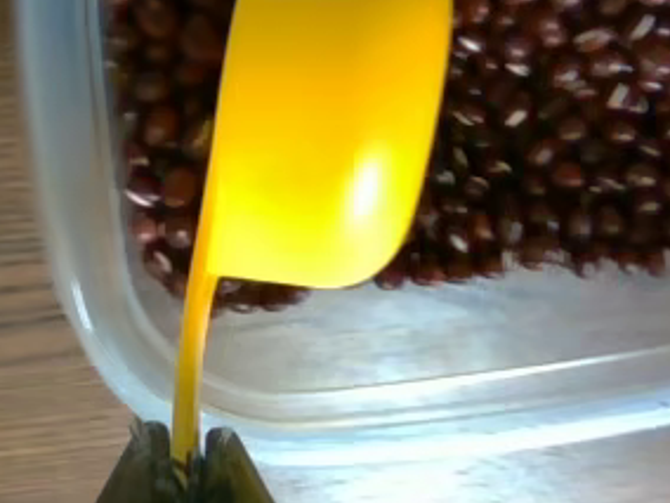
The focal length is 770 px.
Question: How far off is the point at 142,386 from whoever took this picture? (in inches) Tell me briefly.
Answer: Measured from the camera, the point at 142,386 is 7.7 inches away.

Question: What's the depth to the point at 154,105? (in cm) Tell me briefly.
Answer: The point at 154,105 appears at a camera distance of 13.5 centimetres.

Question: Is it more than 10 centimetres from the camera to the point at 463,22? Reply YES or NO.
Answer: YES

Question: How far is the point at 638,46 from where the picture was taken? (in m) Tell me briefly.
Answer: The point at 638,46 has a depth from the camera of 0.160 metres.

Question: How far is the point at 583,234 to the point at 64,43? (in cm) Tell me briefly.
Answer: Between the point at 583,234 and the point at 64,43, the distance is 11.8 centimetres.

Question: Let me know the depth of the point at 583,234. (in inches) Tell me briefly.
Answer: From the lens, the point at 583,234 is about 6.8 inches away.

